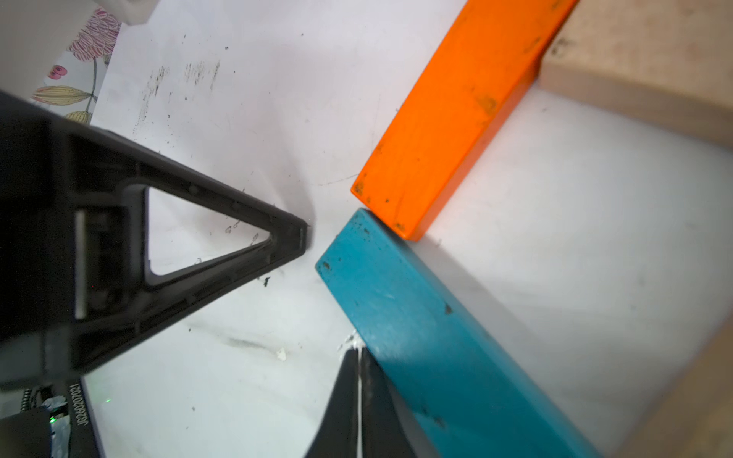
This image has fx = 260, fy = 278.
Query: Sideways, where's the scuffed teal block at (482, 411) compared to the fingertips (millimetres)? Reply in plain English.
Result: With respect to the gripper tips, the lateral displacement of the scuffed teal block at (482, 411) is 31 millimetres to the right.
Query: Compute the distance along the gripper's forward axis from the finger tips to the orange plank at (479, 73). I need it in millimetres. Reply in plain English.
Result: Along where the gripper points, the separation between its tips and the orange plank at (479, 73) is 25 millimetres.
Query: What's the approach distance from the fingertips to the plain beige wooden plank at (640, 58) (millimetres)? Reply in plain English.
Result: Along the tool axis, the plain beige wooden plank at (640, 58) sits beyond the tool tip by 7 millimetres.
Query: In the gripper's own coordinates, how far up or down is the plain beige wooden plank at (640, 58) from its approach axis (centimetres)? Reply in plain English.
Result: The up/down offset of the plain beige wooden plank at (640, 58) from the tool axis, in the gripper frame, is 9.3 centimetres up.
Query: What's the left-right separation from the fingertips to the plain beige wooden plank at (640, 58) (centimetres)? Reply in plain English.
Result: For the fingers to line up with the plain beige wooden plank at (640, 58), the hand should shift 6.5 centimetres to the right.
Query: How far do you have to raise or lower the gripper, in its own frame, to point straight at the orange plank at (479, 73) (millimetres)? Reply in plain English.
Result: The gripper's vertical error to the orange plank at (479, 73), expressed in its own frame, is 90 millimetres up.
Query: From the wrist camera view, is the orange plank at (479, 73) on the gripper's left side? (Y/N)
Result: N
